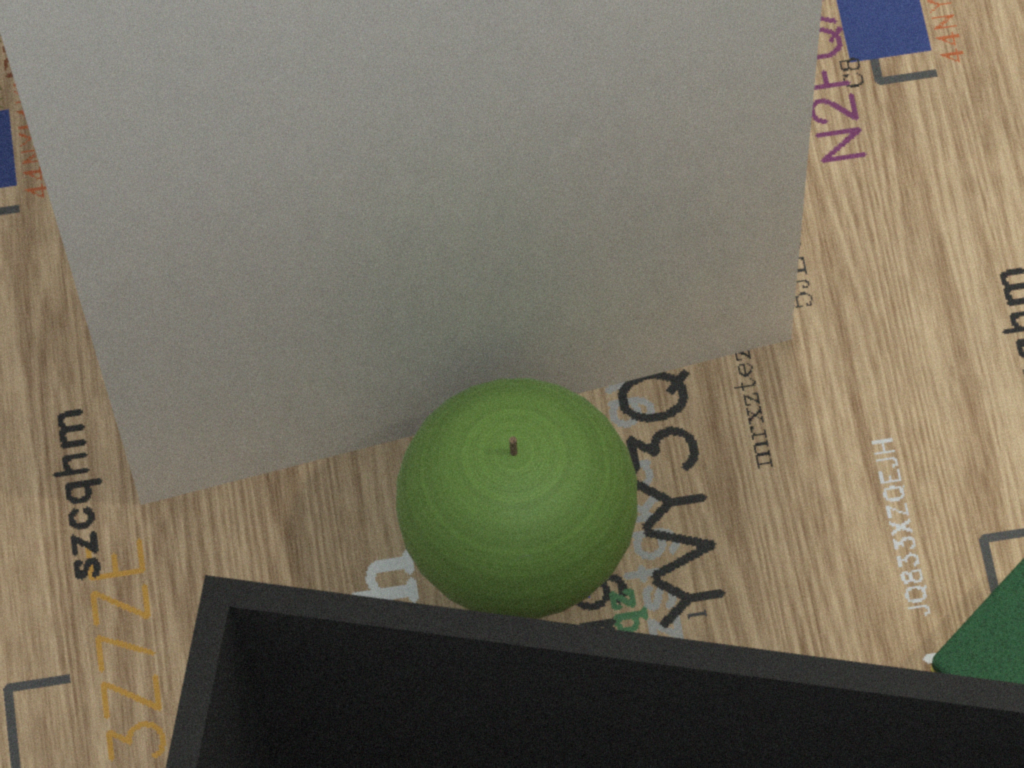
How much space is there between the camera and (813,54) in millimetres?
1136

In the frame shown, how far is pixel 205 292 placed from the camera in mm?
1169

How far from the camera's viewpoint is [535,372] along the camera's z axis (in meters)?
1.28

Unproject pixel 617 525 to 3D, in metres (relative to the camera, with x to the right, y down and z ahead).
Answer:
(0.035, 0.047, 1.229)

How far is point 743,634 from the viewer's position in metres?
1.27

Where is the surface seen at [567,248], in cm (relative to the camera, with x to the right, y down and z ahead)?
(1.8, -4.5, 120.8)

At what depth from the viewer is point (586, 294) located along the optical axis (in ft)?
4.07

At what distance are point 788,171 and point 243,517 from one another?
0.24 m

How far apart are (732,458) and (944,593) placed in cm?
8.9

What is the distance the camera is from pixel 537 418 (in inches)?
48.21

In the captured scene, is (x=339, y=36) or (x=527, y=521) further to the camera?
(x=527, y=521)

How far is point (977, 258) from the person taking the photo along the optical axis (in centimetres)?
132.9

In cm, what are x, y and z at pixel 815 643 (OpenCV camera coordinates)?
(10.5, 8.9, 126.7)

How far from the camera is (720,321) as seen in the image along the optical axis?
4.227ft

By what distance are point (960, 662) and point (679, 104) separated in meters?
0.22

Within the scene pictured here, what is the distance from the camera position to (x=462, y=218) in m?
1.17

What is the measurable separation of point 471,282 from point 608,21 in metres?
0.15

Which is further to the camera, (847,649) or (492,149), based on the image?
(847,649)

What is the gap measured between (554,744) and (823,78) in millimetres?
357

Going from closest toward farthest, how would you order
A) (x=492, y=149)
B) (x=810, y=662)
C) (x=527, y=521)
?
(x=810, y=662)
(x=492, y=149)
(x=527, y=521)

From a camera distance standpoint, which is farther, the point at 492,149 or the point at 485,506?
the point at 485,506

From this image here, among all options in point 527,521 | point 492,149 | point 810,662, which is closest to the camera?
point 810,662

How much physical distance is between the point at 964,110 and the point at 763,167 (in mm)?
185
